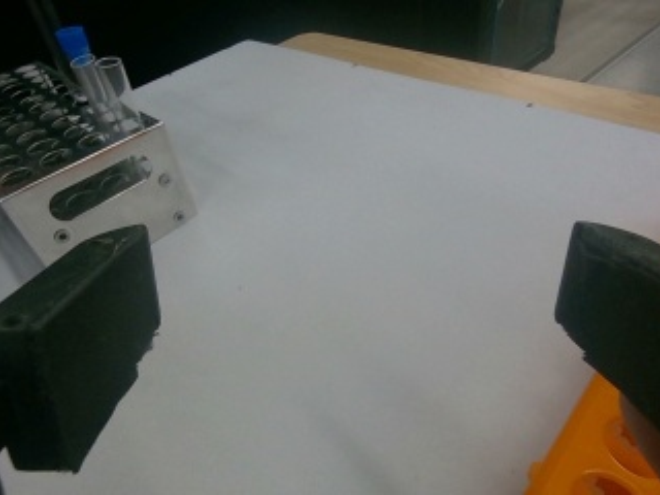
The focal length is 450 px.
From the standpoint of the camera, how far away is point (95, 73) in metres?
0.263

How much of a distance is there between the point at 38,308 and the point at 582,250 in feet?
0.301

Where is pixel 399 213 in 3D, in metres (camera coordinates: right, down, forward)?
(0.045, -0.022, 0.297)

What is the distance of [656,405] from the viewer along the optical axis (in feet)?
0.237

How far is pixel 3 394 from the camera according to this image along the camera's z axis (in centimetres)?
6.0

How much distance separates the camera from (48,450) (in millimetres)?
63

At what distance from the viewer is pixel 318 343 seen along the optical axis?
229 mm

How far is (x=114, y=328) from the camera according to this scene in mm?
76

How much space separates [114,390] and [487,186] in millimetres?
278

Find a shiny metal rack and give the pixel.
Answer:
(89, 170)

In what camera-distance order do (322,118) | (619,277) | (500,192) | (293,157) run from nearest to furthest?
(619,277) < (500,192) < (293,157) < (322,118)

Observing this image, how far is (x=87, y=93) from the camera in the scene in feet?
0.901

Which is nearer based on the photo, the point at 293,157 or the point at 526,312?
the point at 526,312

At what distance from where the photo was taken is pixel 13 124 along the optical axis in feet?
0.995

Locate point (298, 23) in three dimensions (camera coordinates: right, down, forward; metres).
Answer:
(-0.068, -0.475, 0.947)

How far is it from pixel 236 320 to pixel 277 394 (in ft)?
0.178

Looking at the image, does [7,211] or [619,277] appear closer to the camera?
[619,277]

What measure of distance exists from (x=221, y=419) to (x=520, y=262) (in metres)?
0.177
